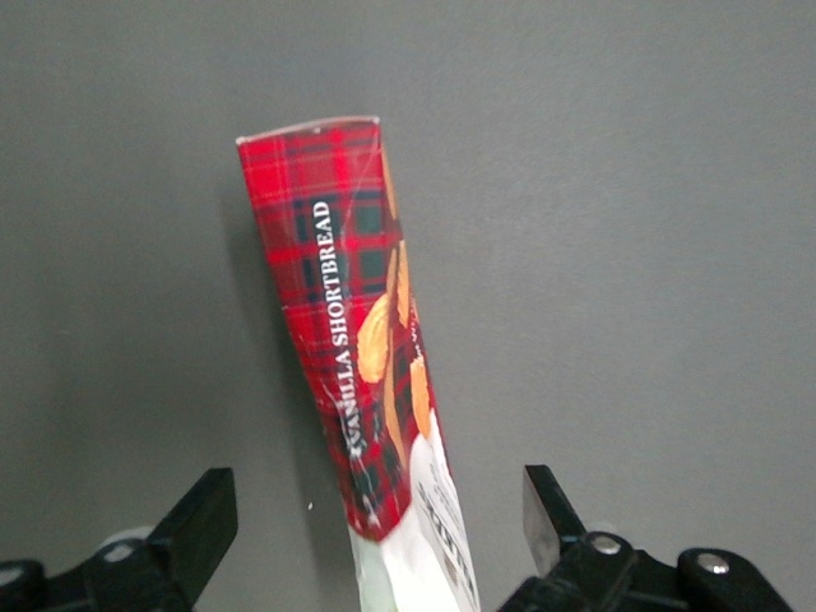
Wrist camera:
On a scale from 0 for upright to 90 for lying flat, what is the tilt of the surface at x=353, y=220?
59°
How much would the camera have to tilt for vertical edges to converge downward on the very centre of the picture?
8°
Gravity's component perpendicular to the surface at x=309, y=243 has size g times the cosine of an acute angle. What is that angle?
6°
